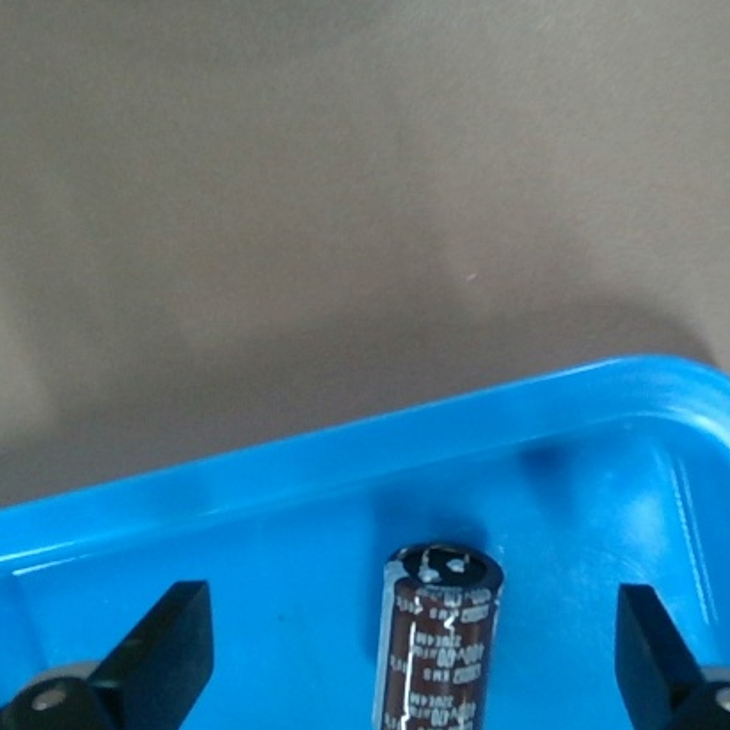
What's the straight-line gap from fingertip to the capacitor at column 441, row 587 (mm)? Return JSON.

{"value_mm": 11}

